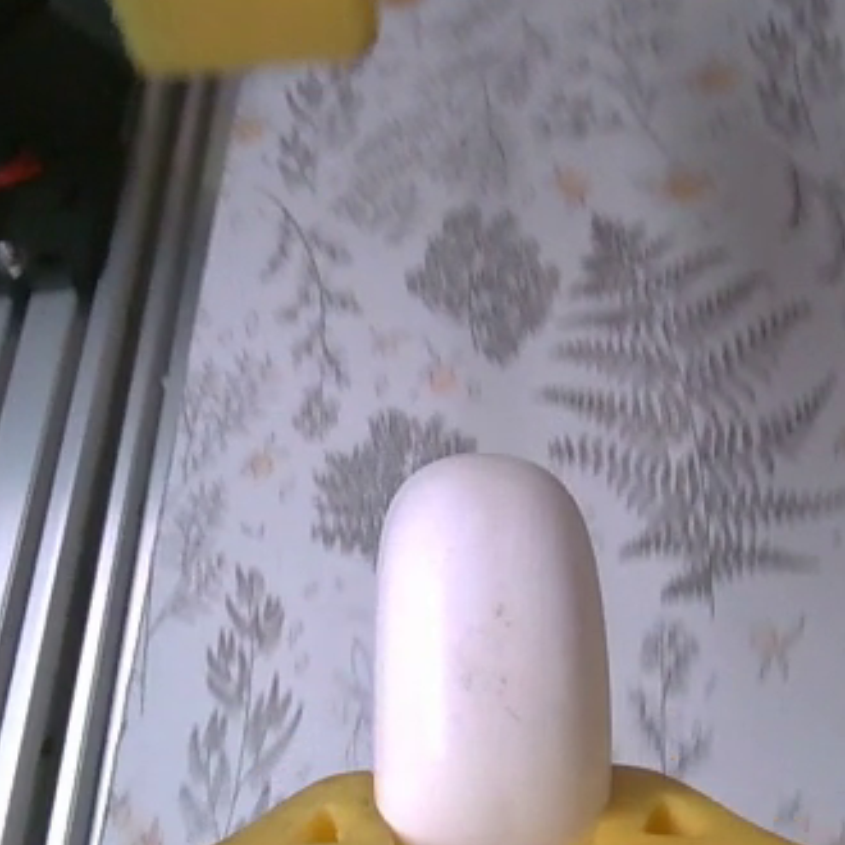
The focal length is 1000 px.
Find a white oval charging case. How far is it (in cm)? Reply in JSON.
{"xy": [492, 697], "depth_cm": 7.9}
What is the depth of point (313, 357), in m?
0.378
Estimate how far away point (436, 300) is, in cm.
38.1
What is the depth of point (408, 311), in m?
0.381
